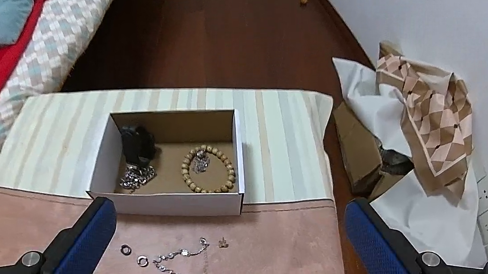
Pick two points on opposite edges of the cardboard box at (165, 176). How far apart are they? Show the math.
Real size: about 13.5 cm
Edges: (164, 111), (167, 215)
Apparent size = sqrt((167 - 164)^2 + (215 - 111)^2) = 104 px
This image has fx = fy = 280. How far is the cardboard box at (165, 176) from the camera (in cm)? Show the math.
Distance = focal length * real size / apparent size = 280 * 13.5 / 104 = 36.3 cm
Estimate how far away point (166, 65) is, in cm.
120.2
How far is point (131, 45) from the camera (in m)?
1.302
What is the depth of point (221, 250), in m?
0.307
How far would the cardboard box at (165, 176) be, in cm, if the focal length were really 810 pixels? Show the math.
Distance = focal length * real size / apparent size = 810 * 13.5 / 104 = 105.1 cm
